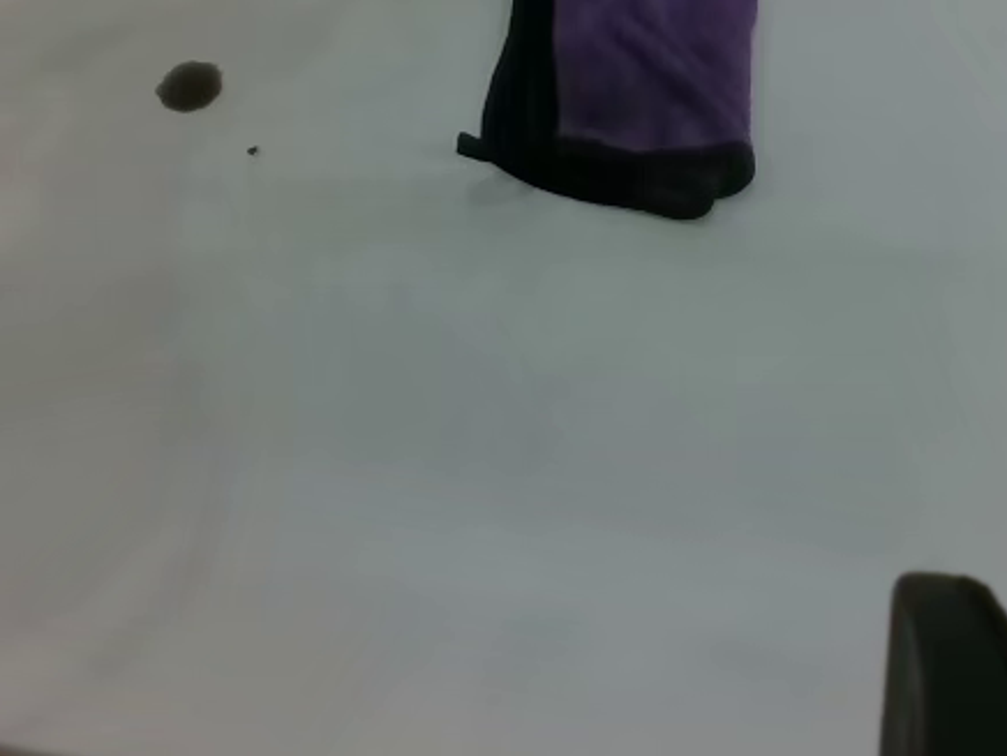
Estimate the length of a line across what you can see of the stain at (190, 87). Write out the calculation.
Physical size ≈ 2.6 cm
Edge pixels: (170, 107), (213, 65)
Size in the image = sqrt((213 - 170)^2 + (107 - 65)^2) = 60 px
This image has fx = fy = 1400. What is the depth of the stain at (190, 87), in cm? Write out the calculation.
Depth = focal length * physical size / size in the image = 1400 * 2.6 / 60 = 60.7 cm
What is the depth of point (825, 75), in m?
0.601
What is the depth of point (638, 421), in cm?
51.7
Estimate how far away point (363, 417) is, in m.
0.517
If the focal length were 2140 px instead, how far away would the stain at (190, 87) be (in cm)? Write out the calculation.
Depth = focal length * physical size / size in the image = 2140 * 2.6 / 60 = 92.7 cm
